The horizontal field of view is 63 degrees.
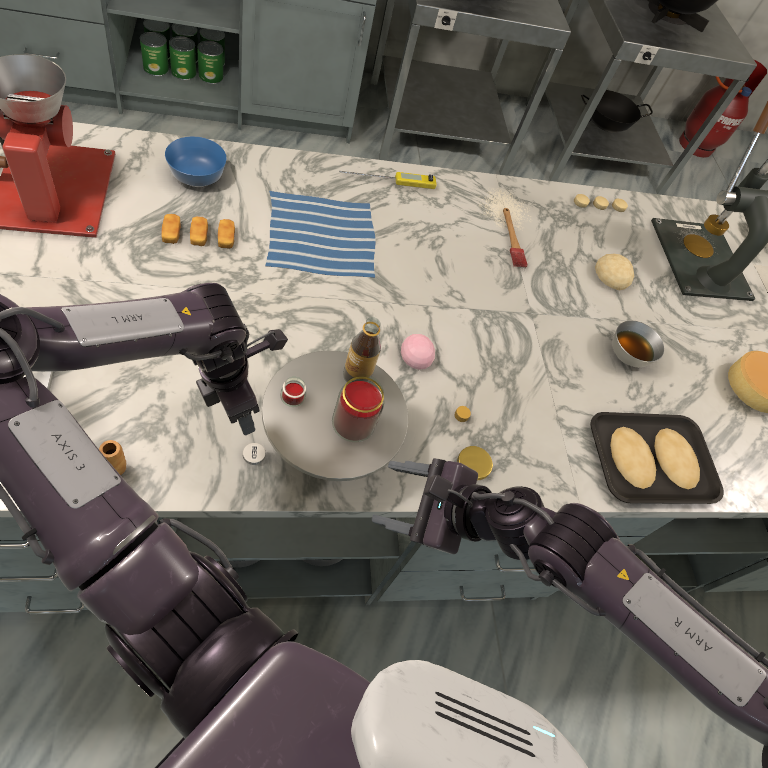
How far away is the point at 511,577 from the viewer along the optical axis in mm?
1695

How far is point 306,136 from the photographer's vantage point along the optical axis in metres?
3.047

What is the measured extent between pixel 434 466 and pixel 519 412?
0.568 metres

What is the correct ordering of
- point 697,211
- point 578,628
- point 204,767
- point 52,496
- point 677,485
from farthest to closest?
point 578,628 > point 697,211 > point 677,485 > point 52,496 > point 204,767

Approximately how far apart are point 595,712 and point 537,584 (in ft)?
1.547

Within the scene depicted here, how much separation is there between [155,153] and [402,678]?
1522 millimetres

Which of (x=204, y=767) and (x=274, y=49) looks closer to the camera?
(x=204, y=767)

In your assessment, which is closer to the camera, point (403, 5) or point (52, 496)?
point (52, 496)

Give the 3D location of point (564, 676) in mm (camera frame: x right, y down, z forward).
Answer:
(549, 890, 1924)

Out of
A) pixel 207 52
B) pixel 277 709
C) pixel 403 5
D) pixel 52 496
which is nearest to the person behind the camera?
pixel 277 709

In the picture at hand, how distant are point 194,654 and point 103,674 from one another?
142.2 centimetres

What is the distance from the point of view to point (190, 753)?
438 mm

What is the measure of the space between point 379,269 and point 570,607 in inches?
50.92

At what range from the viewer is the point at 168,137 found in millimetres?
1585

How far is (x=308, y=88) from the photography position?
110.63 inches

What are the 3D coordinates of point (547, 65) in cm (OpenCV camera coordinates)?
(70.5, -137.2, 272.3)

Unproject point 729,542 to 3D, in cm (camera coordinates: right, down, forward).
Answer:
(95.5, 43.8, 174.6)

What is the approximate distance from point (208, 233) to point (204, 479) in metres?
0.607

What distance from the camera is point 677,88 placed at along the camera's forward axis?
3.668m

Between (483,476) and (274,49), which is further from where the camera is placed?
(274,49)

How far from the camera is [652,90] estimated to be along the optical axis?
12.030 feet

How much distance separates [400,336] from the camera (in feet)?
4.577

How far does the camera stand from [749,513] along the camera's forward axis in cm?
133.8
